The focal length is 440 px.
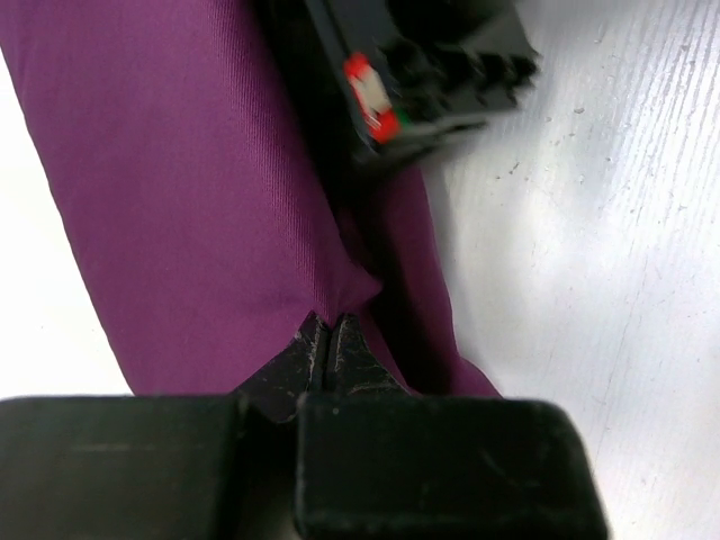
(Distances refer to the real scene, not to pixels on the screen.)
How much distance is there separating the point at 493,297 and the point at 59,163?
0.744 ft

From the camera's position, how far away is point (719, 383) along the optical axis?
190 millimetres

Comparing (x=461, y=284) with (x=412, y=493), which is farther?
(x=461, y=284)

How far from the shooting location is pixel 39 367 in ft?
1.222

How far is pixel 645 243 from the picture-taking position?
186 mm

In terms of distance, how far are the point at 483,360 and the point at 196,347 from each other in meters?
0.141

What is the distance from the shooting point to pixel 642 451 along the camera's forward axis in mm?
210

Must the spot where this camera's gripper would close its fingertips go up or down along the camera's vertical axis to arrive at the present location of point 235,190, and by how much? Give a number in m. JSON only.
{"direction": "up", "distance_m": 0.047}

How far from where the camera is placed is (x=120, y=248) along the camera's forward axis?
0.206 metres

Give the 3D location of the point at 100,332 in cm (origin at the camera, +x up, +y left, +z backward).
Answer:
(-4.4, 19.0, -33.3)

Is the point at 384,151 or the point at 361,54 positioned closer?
the point at 361,54

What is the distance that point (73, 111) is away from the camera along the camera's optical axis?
0.203m

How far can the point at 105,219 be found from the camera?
0.208 meters

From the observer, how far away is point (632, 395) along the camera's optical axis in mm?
205

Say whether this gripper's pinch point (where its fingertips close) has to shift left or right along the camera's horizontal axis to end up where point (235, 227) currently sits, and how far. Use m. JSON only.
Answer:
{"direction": "left", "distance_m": 0.037}

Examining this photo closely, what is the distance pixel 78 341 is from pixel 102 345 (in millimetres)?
27

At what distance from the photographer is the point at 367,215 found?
7.70 inches

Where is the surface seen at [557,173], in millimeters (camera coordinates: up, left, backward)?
(44, -90, -191)

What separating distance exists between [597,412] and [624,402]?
0.013 meters

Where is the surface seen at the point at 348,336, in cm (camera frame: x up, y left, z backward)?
(-1.7, 0.1, -11.7)

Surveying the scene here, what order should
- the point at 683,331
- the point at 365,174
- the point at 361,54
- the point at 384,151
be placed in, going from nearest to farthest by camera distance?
the point at 361,54
the point at 384,151
the point at 365,174
the point at 683,331

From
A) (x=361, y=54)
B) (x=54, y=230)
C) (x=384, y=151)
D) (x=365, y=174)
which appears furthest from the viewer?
(x=54, y=230)

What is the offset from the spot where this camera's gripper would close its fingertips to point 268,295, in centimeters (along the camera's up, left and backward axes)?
(0.9, 2.6, -1.5)

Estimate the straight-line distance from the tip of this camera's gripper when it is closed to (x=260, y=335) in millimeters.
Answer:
39

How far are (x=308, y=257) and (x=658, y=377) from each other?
17.2 cm

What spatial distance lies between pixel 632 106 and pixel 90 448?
0.689 ft

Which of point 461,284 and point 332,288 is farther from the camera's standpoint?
point 461,284
